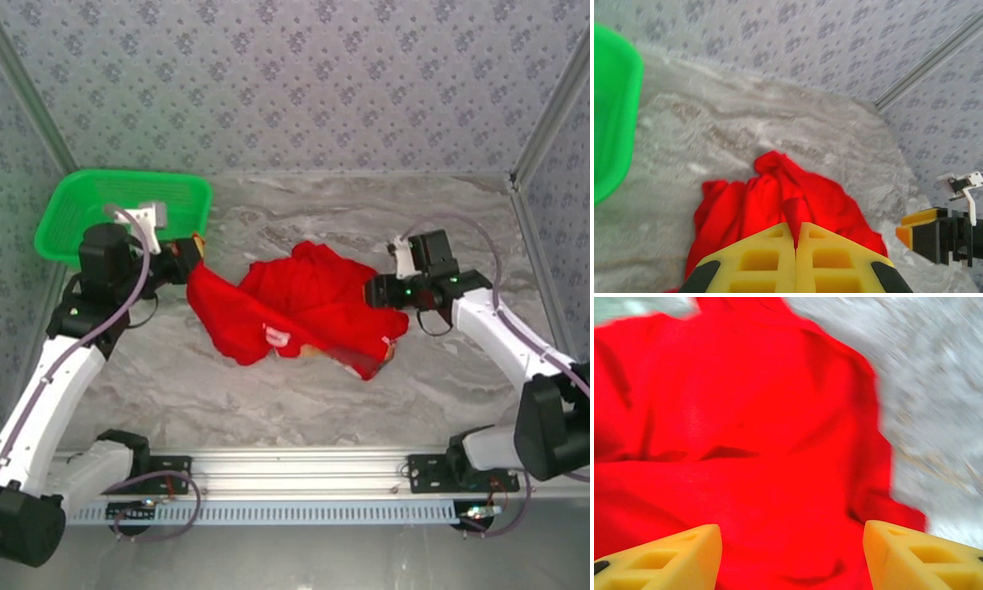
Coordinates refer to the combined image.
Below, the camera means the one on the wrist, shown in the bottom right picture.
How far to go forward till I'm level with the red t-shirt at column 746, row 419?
Counting only the direction the gripper points, the red t-shirt at column 746, row 419 is ahead of the jaw tips by 5.2 inches.
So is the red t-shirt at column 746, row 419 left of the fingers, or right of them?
With the gripper as reference, the red t-shirt at column 746, row 419 sits to the left.
